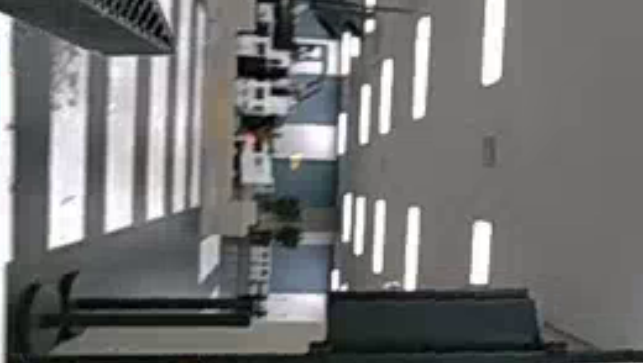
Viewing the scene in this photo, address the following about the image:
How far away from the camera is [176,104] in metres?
4.877

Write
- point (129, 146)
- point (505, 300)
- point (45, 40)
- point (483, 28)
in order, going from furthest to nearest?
point (483, 28) > point (129, 146) > point (45, 40) > point (505, 300)

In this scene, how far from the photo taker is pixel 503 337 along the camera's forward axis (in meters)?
1.666

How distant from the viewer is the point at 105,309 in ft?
8.453

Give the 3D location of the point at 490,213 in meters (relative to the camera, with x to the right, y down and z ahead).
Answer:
(1.371, 0.261, 4.215)

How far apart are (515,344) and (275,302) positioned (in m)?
10.941

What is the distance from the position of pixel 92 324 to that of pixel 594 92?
2.742 metres

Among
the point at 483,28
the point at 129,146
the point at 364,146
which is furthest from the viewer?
the point at 364,146

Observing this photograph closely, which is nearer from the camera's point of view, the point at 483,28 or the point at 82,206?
the point at 82,206

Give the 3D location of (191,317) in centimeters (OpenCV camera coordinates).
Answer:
(-54.1, 57.7, 227.7)

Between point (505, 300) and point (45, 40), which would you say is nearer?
point (505, 300)

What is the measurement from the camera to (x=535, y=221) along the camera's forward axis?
11.310 ft

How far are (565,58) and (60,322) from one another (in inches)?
119.58

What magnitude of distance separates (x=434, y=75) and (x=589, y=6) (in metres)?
3.109

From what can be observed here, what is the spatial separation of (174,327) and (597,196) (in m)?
2.224

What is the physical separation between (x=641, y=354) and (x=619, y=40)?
173.1cm

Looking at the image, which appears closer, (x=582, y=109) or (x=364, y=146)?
(x=582, y=109)

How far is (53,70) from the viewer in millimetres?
2391

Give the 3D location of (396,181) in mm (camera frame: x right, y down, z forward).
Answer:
(1112, 7, 7756)

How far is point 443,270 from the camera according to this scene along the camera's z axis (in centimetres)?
535.5

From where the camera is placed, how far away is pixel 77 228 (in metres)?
2.661

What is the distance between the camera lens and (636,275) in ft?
7.885

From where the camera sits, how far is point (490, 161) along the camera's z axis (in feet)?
14.021
